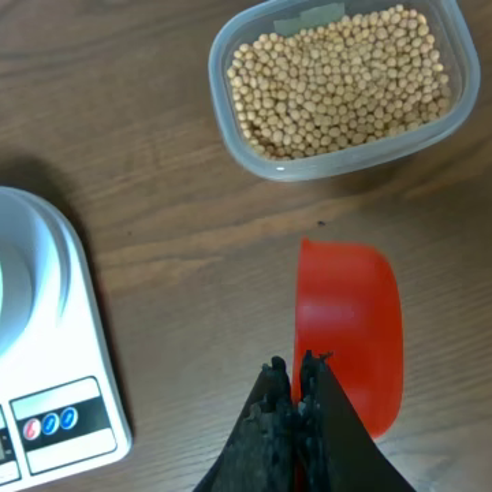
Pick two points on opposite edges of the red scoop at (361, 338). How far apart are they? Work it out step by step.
Physical size ≈ 2.7 cm
Opposite edges: (295, 335), (401, 341)
Apparent size = √((401 − 295)² + (341 − 335)²) = 106 px
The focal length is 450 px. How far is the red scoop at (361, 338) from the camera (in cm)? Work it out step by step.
Distance = focal length × physical size ÷ apparent size = 450 × 2.7 ÷ 106 = 11.5 cm
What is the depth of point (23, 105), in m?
0.37
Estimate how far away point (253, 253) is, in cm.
33.1
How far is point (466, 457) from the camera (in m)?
0.30
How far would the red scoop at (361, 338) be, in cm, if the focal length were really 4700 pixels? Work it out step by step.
Distance = focal length × physical size ÷ apparent size = 4700 × 2.7 ÷ 106 = 119.7 cm
